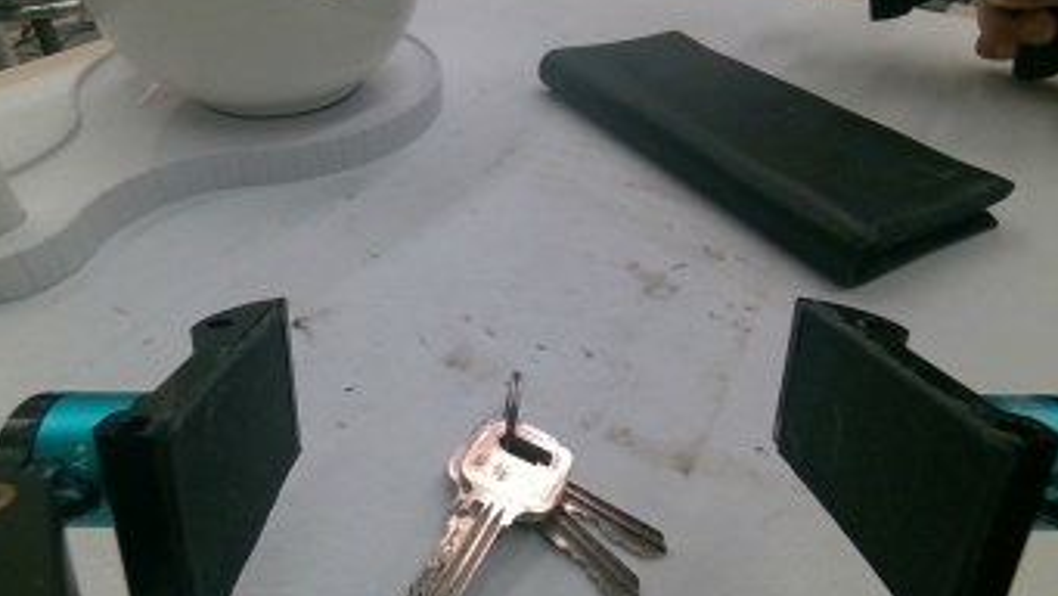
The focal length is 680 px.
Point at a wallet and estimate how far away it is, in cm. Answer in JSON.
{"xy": [857, 200], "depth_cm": 23.4}
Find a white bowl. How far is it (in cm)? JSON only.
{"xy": [262, 32], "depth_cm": 24.0}
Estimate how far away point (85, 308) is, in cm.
21.1
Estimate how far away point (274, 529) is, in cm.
15.5
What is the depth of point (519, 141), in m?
0.30
